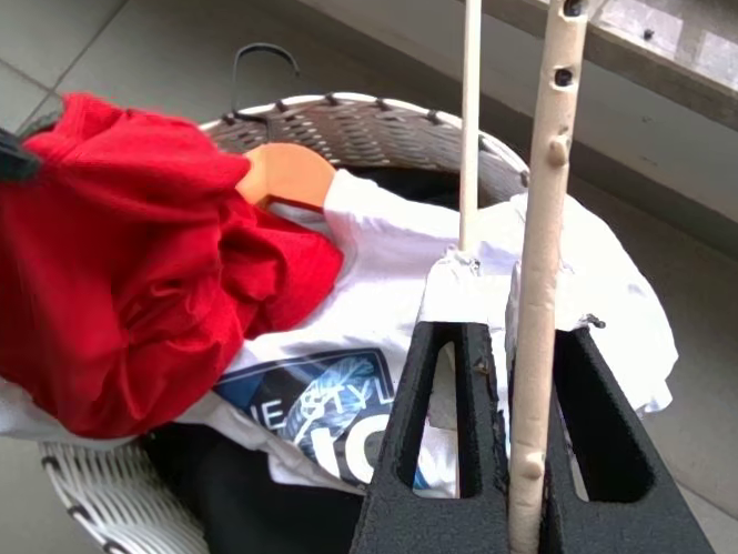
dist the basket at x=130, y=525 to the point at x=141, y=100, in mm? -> Around 668 mm, point to point.
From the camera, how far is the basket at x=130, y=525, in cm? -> Somewhere near 48.6 cm.
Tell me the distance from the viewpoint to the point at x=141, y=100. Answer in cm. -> Maybe 100.2 cm.
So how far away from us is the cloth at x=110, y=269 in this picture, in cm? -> The depth is 40.3 cm.
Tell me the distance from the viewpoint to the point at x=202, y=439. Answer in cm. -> Somewhere near 48.4 cm.
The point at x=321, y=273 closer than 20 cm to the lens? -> nope
